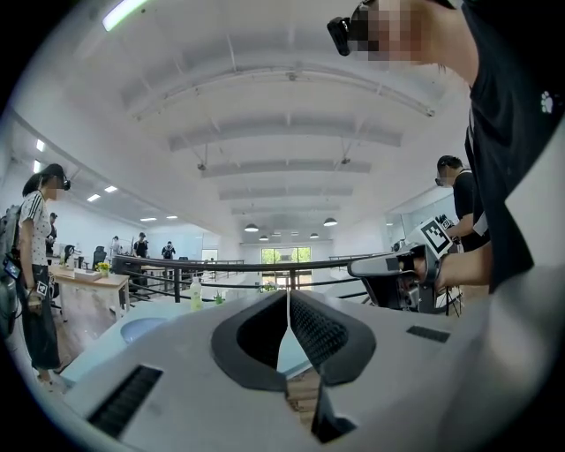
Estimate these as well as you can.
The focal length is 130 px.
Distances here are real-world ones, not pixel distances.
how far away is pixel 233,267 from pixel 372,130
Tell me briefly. About 3.84 m, straight-line.
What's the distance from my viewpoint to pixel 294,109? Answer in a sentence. I'd estimate 2.07 m.
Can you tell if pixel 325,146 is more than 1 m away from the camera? Yes
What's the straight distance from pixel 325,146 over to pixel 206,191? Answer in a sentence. My estimate is 4.11 m.
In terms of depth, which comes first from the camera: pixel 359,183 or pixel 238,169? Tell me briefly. Looks like pixel 238,169.
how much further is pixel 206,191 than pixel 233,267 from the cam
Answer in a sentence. It's 2.93 m farther away.
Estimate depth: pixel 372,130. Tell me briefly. About 2.37 m from the camera.
